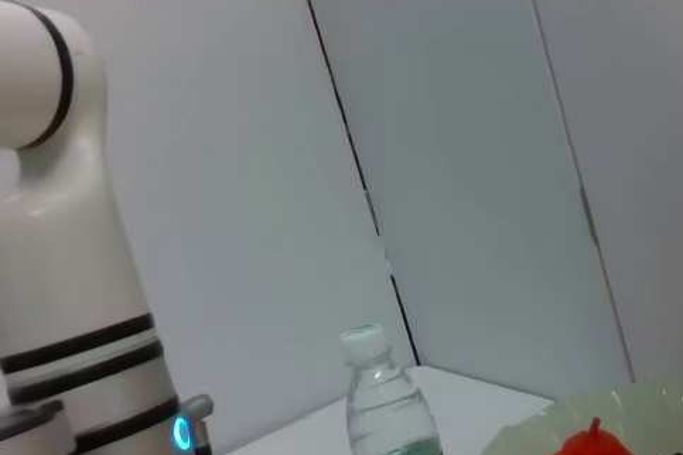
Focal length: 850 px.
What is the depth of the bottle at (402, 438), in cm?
58.3
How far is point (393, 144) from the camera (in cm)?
95.8
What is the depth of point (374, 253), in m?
1.059
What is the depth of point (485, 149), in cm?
80.9
